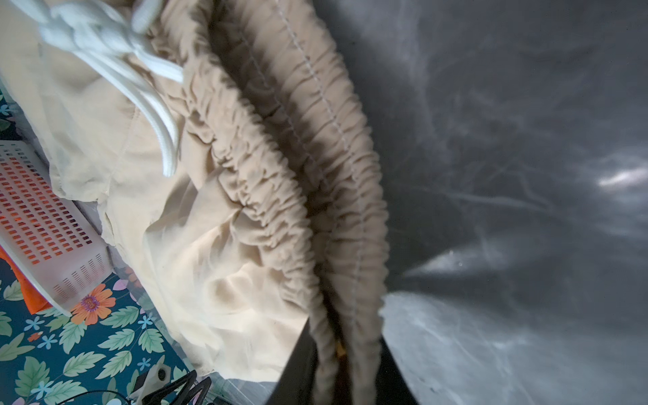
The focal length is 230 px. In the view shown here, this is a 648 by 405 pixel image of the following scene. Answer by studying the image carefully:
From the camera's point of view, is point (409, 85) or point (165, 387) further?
point (165, 387)

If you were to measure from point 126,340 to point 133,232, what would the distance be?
2.214ft

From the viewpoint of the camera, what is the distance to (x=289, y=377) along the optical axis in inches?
2.45

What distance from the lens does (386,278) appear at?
99mm

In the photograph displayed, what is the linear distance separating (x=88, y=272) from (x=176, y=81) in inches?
25.38

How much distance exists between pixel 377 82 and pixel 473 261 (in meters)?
0.06

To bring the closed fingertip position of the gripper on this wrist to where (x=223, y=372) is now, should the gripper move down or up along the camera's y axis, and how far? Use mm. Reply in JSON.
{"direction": "down", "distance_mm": 119}

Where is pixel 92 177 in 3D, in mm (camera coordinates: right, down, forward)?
(-258, -18, 237)

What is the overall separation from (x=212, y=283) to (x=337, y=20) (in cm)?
13.7

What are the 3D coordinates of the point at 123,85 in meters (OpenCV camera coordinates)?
(-0.096, -0.046, 0.100)

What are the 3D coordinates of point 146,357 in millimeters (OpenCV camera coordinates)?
(-555, 438, 653)

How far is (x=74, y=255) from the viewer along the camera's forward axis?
1.413 feet

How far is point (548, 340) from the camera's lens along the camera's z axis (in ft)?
0.24

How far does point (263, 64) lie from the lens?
7.4 cm

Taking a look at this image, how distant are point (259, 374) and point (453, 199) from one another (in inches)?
8.08

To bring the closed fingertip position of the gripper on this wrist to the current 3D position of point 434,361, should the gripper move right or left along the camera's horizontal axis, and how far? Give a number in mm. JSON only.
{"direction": "right", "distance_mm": 45}

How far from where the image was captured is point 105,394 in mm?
585

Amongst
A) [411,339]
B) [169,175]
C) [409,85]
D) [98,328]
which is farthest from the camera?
[98,328]

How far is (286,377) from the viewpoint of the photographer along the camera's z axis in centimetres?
6.2

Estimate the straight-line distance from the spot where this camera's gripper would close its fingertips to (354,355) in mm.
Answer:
32

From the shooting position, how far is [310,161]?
0.08m

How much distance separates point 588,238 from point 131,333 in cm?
95.9

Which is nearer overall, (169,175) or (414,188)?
(414,188)

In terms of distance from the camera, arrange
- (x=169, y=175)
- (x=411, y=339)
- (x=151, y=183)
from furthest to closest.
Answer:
(x=151, y=183) > (x=169, y=175) > (x=411, y=339)

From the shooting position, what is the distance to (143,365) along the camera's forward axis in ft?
2.12

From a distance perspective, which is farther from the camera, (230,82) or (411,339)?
(411,339)

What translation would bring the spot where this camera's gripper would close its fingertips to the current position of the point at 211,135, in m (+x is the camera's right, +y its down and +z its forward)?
(-0.052, -0.074, 0.000)
